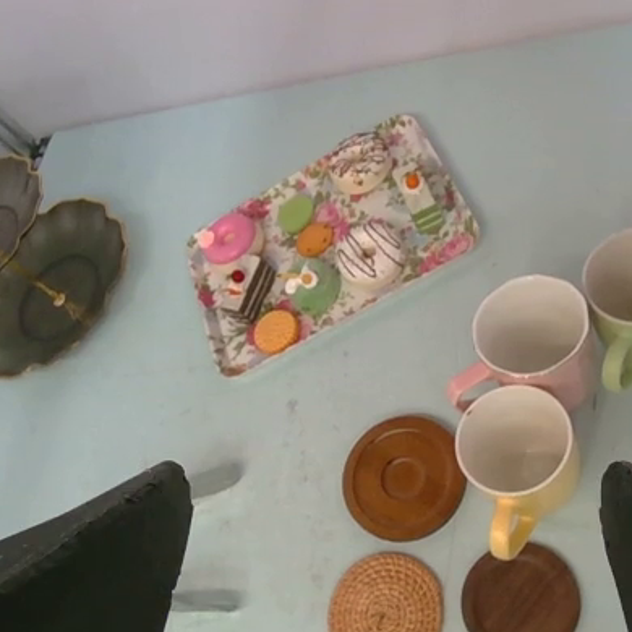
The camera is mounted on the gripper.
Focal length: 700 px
length estimate for the flowered rectangular tray: 301mm
the flowered rectangular tray camera range: 692mm
real distance the round orange biscuit at [276, 328] to the flowered rectangular tray at [357, 230]: 127mm
